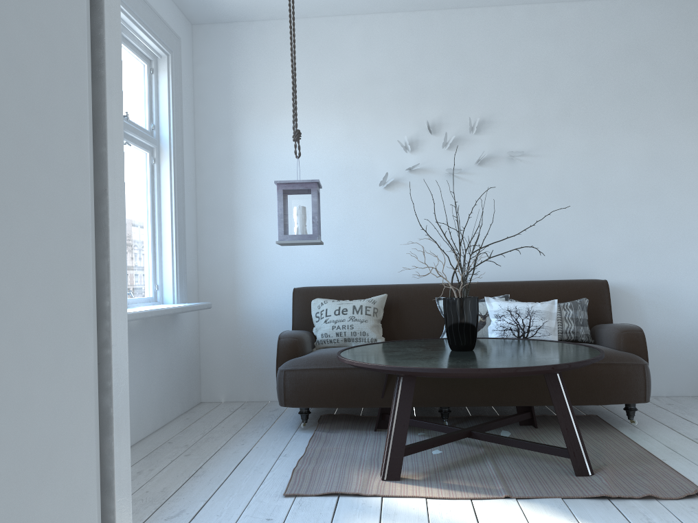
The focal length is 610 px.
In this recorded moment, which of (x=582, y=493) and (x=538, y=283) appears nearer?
(x=582, y=493)

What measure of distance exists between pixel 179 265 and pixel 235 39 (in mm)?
1794

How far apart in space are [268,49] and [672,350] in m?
3.60

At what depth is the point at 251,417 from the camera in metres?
3.93

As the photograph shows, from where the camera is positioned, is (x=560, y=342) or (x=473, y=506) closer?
(x=473, y=506)

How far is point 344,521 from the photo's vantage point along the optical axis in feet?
7.15

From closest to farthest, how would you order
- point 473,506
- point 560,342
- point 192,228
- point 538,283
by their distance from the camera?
point 473,506
point 560,342
point 538,283
point 192,228

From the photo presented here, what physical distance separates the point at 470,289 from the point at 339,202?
1.14 m

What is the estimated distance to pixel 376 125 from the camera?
14.6ft

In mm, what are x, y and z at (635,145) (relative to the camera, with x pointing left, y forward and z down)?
(-2012, 4295, -814)

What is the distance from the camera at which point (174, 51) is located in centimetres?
399

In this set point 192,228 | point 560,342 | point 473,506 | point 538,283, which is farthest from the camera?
point 192,228

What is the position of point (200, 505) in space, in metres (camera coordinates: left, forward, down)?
(0.59, 2.39, 0.96)

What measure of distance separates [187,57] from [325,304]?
81.6 inches

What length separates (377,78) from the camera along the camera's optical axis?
4.45 meters

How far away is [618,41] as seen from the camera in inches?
170

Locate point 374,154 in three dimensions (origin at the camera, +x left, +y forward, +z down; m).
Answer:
(-0.19, 4.44, -0.78)

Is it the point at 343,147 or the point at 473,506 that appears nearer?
the point at 473,506

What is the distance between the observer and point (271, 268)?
4479 mm

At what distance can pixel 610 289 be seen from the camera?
4277 millimetres

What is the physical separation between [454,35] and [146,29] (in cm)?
213

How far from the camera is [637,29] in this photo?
170 inches

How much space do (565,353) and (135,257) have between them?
8.09 ft
